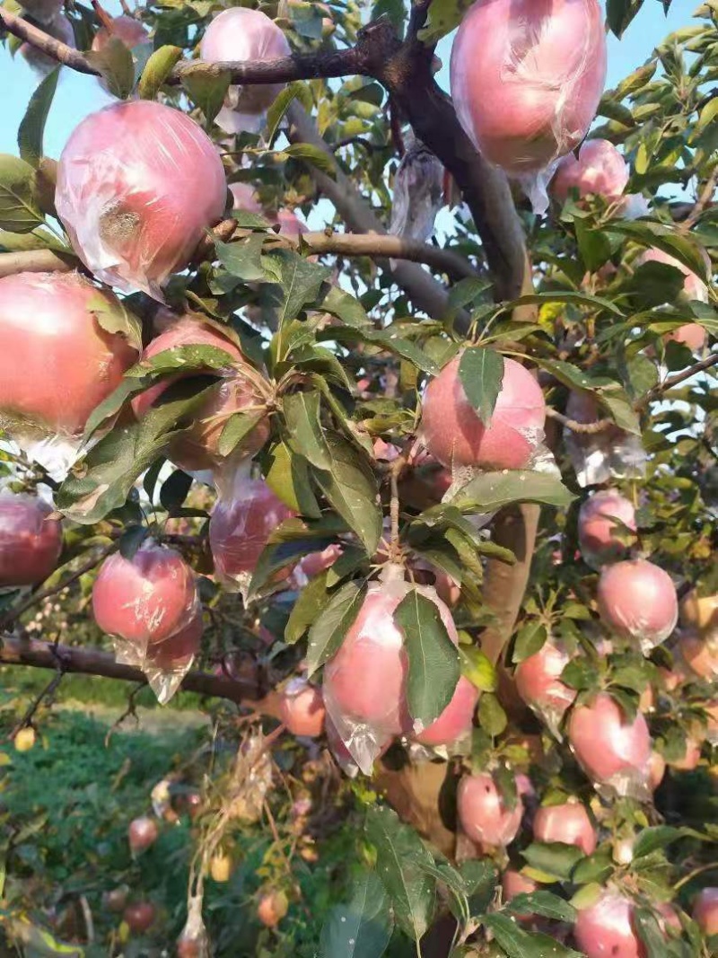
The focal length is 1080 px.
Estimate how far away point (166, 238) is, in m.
0.551
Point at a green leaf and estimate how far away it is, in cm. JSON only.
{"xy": [125, 458], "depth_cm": 53.8}
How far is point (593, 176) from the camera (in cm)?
91.2
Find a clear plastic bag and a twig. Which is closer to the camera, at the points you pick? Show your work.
Clear plastic bag: at (374, 672), depth ≈ 58.5 cm
Twig: at (39, 701), depth ≈ 99.1 cm
Depths: 58.5 < 99.1
Answer: clear plastic bag
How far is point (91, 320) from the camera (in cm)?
54.9
